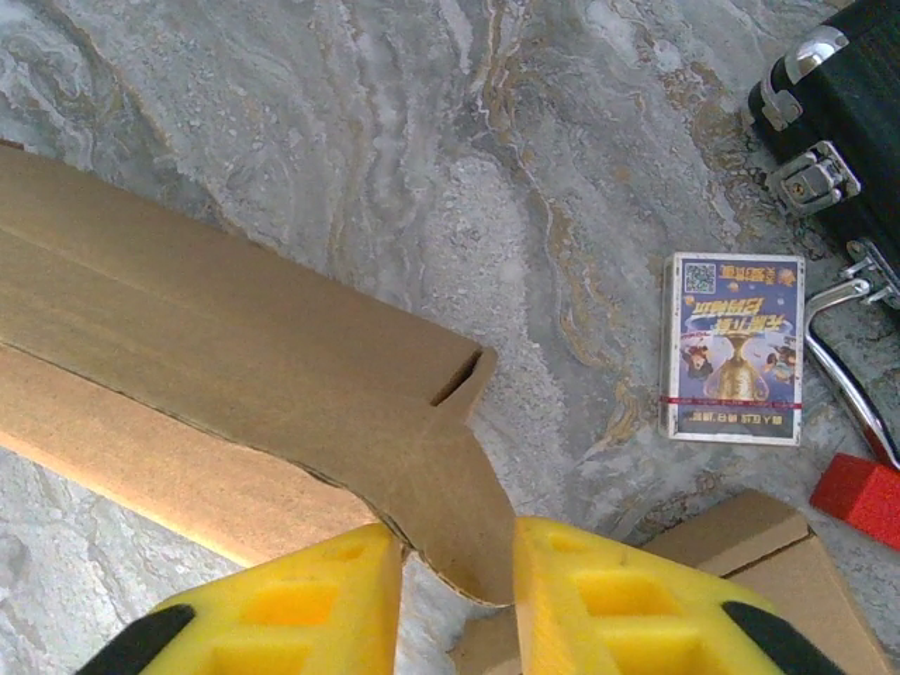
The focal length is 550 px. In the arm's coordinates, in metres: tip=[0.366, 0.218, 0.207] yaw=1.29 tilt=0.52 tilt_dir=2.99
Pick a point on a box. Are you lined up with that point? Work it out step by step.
Box: at (751, 540)
Going straight down, the gripper lands at: (459, 541)
Offset right in the image: about 0.108 m
Offset up in the image: about -0.040 m
Image right, in the arm's axes = (cos(yaw), sin(yaw)) = (cos(1.29), sin(1.29)) = (0.277, 0.961)
Image up, in the arm's axes = (-sin(yaw), cos(yaw)) = (-0.961, 0.277)
Move = offset right * image right + offset up * image up = 0.108 * (0.277, 0.961) + (-0.040) * (-0.961, 0.277) = (0.068, 0.093) m
New position = tip + move = (0.366, 0.218) + (0.068, 0.093) = (0.434, 0.311) m
Distance to move = sqrt(0.068^2 + 0.093^2) = 0.115 m
Lined up (within 0.02 m)? 0.115 >= 0.02, so no
